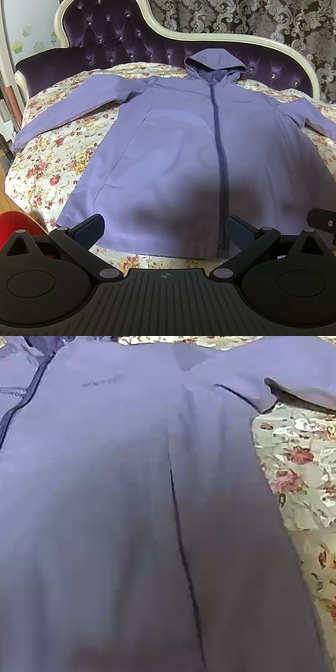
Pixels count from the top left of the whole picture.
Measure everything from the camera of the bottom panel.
Query: Find the depth of the spot at (260, 641). No need to be exact.
Result: Approx. 212 mm
Query: How far is the spot at (53, 621) to the spot at (203, 605)? No need to be exact.
Result: Approx. 79 mm
Query: Tell me the distance from the viewpoint to the spot at (203, 605). No need to be exact.
Result: Approx. 233 mm
Query: I'm trying to figure out if the spot at (165, 553) or the spot at (53, 621) is closer to the camera. Which?
Result: The spot at (53, 621)
Query: Give the 3D distance separating the spot at (66, 643) and the spot at (86, 564). No need to be exact.
Result: Approx. 58 mm
Query: From where the camera sits, does the spot at (86, 564) lie nearer than the spot at (66, 643)? Reply YES or NO.
Result: NO
Query: What's the depth to the spot at (166, 658)? No need to be exact.
Result: Approx. 209 mm
